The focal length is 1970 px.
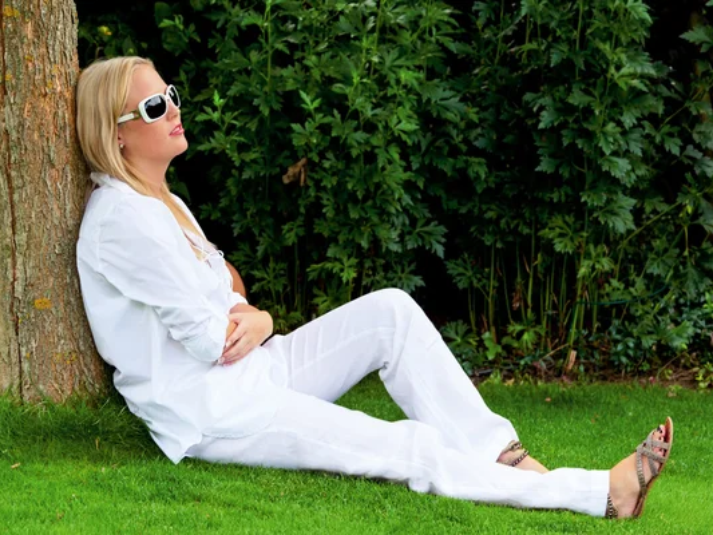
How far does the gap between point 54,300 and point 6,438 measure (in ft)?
1.65

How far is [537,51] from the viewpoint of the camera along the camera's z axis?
10.0m

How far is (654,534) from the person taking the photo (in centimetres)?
606

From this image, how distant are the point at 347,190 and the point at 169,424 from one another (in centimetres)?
307

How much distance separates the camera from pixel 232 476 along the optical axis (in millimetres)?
6472

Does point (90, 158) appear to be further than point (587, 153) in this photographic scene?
No

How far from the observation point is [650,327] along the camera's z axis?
10387mm

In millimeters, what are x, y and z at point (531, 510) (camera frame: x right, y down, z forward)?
(559, 775, 6295)

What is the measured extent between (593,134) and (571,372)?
56.9 inches

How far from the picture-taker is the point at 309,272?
390 inches

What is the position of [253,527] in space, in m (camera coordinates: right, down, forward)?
(-0.30, 0.77, 5.80)

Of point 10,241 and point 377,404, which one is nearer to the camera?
point 10,241

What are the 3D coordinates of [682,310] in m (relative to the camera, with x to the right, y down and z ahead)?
(1.76, 0.23, 10.66)

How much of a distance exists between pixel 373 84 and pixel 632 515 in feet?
11.4

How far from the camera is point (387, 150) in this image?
9.30m

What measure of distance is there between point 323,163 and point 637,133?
162 cm

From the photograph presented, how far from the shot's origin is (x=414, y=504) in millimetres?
6174

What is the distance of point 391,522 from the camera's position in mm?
5946

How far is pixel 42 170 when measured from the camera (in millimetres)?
6743

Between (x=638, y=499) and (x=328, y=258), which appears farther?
(x=328, y=258)

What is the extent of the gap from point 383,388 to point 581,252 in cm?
127
